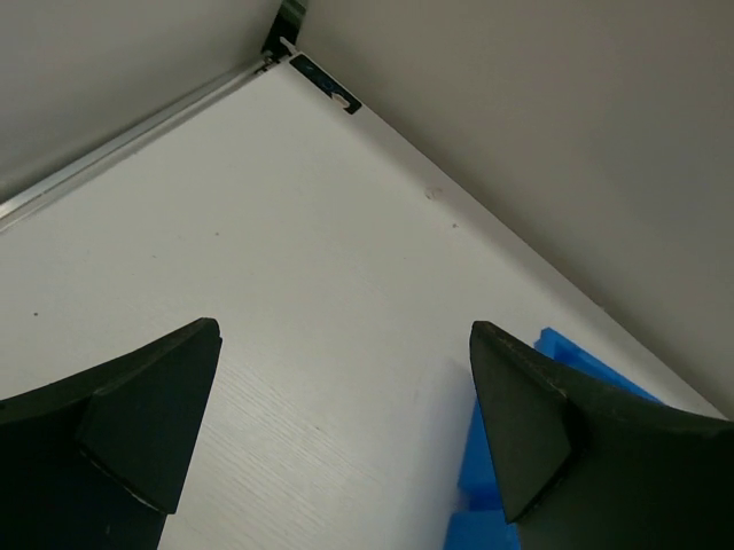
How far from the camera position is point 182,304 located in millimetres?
399

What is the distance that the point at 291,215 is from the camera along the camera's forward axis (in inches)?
19.35

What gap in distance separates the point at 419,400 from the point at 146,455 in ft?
1.25

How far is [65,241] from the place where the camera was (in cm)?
38.0

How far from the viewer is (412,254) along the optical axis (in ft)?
1.78

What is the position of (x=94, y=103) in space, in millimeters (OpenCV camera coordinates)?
(-244, -163, 412)

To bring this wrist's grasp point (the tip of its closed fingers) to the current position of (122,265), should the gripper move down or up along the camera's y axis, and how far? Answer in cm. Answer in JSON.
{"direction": "up", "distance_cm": 2.9}

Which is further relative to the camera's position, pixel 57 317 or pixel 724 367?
pixel 724 367

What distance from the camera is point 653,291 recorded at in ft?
2.05

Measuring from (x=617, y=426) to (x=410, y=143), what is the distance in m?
0.63

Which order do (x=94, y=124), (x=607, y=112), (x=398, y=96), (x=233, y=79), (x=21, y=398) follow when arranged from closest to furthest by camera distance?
(x=21, y=398) < (x=94, y=124) < (x=607, y=112) < (x=233, y=79) < (x=398, y=96)

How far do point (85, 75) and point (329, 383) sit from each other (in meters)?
0.34

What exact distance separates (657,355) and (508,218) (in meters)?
0.32

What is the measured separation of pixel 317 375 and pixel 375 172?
28.1 centimetres

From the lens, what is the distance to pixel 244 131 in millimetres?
516

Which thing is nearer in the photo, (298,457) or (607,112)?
(298,457)

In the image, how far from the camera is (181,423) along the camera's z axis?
0.395 ft

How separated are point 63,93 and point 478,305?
1.550 feet

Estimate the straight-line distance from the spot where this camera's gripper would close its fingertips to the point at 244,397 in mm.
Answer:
268

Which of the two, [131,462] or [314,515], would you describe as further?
[314,515]

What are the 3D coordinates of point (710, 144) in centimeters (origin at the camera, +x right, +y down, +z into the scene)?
(38.1, -14.6, 48.2)

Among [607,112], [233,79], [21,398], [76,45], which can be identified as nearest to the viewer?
[21,398]

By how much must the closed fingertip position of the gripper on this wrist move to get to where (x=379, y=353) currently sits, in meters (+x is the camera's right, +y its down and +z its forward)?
(0.027, 0.059, 0.313)

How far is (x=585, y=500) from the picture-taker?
72 mm

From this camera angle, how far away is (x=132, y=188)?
1.399ft

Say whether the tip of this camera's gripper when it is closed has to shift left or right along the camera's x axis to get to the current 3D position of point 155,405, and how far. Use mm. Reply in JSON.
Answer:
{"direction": "left", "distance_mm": 43}

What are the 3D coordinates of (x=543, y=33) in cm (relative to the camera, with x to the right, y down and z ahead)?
(20.3, -27.0, 48.9)
